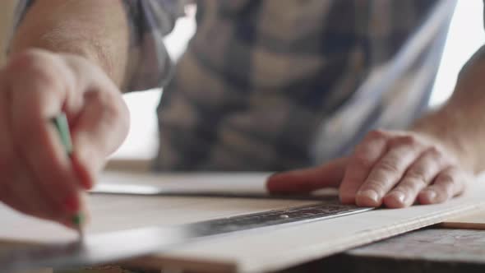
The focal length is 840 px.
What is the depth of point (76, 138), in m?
0.609
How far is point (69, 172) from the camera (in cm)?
56.8
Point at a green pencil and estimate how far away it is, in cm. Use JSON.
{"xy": [67, 147], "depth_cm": 57.7}
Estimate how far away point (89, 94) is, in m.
0.637
